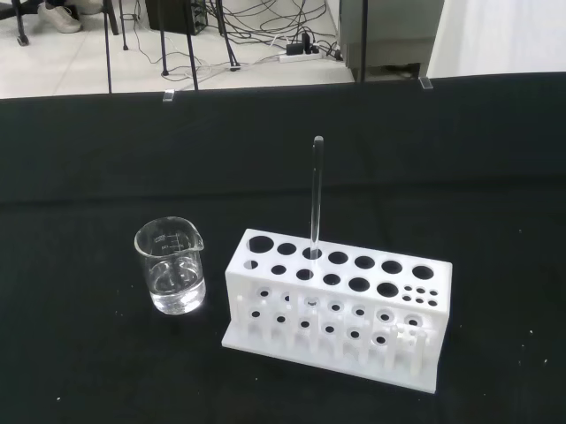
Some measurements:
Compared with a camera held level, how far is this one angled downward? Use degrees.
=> 41
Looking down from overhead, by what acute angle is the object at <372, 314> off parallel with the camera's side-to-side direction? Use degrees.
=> 17
